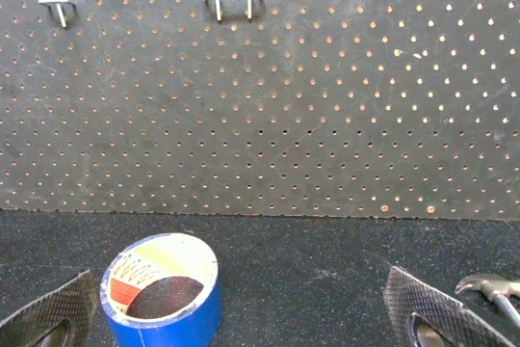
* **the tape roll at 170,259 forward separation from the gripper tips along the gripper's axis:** 15 centimeters
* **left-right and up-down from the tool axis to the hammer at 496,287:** 21 centimeters right and 13 centimeters down
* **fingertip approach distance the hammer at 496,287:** 12 centimeters
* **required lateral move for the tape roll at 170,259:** Left
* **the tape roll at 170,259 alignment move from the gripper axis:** 7 centimeters left and 13 centimeters down
